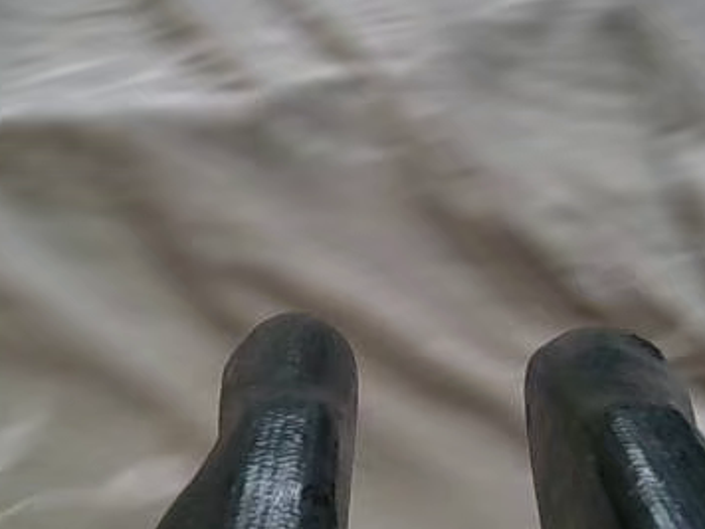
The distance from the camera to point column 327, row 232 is 33.4 centimetres.
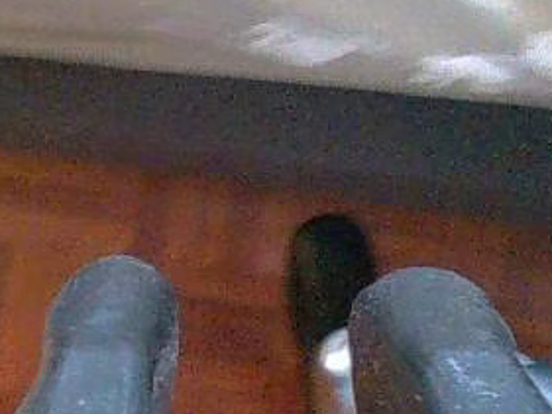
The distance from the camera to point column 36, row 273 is 65.9 centimetres.
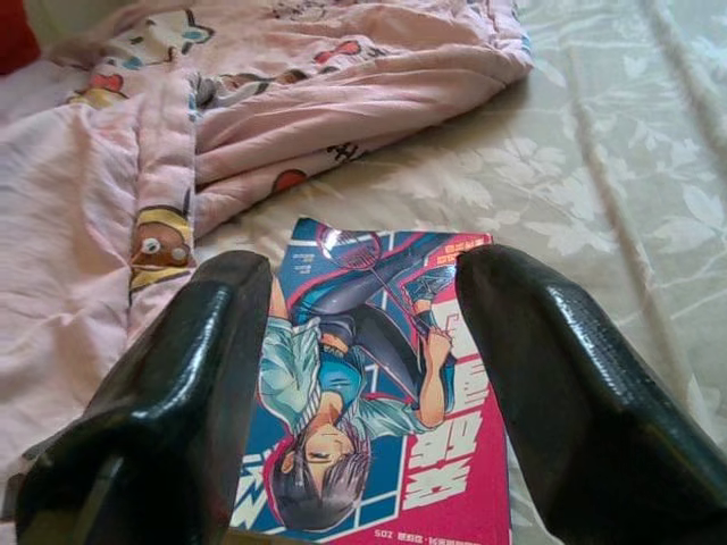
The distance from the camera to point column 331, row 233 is 33.6 centimetres.
